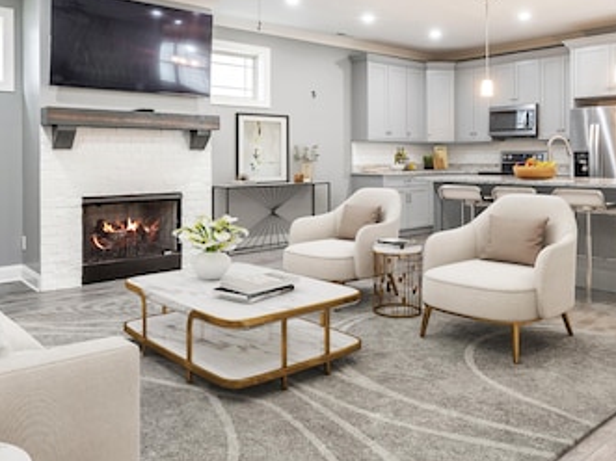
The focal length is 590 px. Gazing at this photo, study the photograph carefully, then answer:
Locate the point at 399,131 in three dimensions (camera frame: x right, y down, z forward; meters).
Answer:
(1.30, -1.41, 8.24)

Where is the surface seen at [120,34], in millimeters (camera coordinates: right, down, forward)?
(-1673, -1782, 5482)

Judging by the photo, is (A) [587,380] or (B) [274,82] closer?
(A) [587,380]

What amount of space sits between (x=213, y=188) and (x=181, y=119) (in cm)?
111

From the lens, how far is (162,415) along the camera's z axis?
269 cm

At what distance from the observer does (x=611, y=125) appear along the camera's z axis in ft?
20.1

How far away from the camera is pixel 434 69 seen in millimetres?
8504

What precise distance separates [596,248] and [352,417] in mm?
3143

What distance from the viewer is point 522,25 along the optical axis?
22.0ft

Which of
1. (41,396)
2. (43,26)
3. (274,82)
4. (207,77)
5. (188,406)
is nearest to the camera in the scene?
(41,396)

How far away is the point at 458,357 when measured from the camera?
3225 mm

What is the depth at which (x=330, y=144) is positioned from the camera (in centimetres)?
786

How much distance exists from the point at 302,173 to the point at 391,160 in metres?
1.81

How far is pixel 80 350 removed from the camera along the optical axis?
1.67 metres

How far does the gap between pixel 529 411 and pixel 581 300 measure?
7.36 ft

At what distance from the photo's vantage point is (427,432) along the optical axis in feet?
7.87

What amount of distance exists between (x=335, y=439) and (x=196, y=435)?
553 mm

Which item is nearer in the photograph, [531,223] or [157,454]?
[157,454]

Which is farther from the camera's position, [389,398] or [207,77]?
[207,77]

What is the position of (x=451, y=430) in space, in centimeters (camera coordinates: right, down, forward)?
(58, 80, 240)

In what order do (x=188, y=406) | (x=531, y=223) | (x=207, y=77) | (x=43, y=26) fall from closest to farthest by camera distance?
(x=188, y=406) < (x=531, y=223) < (x=43, y=26) < (x=207, y=77)

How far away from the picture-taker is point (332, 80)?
25.7ft

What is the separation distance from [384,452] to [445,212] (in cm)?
384
